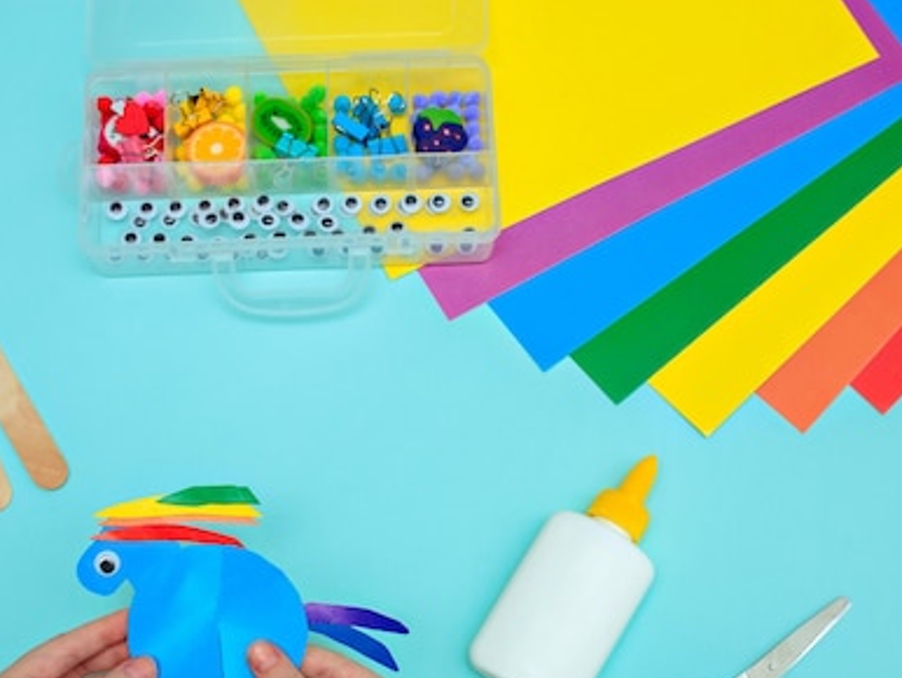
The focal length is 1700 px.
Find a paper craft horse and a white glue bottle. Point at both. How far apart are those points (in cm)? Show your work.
Paper craft horse: at (211, 611), depth ≈ 78.5 cm
White glue bottle: at (571, 599), depth ≈ 85.1 cm
Offset across the image ≈ 17.2 cm
Depth offset = 85.1 - 78.5 = 6.6 cm
Straight-line distance = sqrt(offset across the image^2 + depth offset^2) = sqrt(17.2^2 + 6.6^2) = 18.4 cm
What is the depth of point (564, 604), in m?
0.851
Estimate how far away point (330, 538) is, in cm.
90.5
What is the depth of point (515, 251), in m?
0.965
